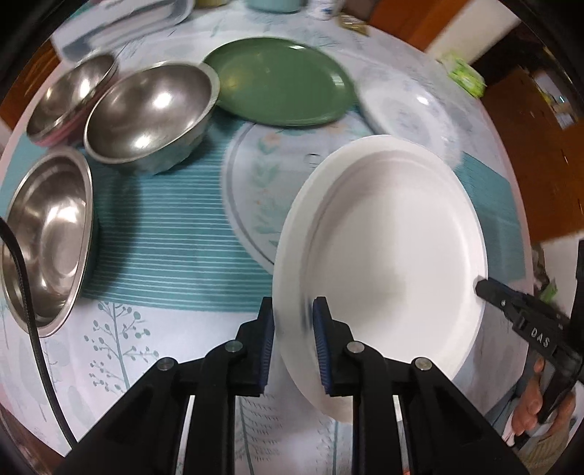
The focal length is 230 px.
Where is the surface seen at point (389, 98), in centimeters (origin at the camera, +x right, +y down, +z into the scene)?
(13.9, -21.1, 24.4)

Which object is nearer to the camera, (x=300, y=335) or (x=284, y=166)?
(x=300, y=335)

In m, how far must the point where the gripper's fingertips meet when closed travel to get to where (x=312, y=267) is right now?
0.027

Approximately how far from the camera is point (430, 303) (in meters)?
0.161

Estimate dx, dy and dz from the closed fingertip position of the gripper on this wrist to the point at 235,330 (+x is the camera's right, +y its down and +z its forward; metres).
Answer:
(-0.040, 0.026, 0.024)

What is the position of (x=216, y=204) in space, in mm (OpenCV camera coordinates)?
(-58, -34, 168)

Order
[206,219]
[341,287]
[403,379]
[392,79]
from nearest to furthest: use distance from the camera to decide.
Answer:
[403,379], [341,287], [206,219], [392,79]

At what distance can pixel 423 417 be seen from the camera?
44 millimetres

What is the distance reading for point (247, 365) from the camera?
0.229 ft

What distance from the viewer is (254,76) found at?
0.636 feet

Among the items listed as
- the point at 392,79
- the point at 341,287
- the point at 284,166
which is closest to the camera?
the point at 341,287

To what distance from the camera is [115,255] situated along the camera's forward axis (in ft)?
0.464

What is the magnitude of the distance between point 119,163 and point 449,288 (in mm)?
277

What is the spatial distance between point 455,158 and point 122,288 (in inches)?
15.46

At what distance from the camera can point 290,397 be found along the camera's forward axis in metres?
0.152

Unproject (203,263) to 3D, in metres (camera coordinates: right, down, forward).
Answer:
(-0.065, 0.012, 0.158)

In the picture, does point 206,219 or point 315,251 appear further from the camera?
point 206,219

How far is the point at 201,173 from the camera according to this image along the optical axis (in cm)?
16.9

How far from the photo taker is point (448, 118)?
23.4 cm

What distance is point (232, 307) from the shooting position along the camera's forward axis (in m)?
0.157

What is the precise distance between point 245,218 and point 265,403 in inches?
5.86

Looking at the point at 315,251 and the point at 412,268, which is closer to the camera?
the point at 315,251

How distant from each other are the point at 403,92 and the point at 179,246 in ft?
1.184

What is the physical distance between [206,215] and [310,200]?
0.088 m

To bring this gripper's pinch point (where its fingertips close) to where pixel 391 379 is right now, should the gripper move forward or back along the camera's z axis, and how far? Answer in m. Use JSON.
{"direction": "back", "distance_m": 0.067}

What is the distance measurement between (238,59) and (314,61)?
9.5cm

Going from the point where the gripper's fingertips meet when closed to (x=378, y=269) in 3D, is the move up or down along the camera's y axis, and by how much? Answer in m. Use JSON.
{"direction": "up", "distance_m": 0.019}
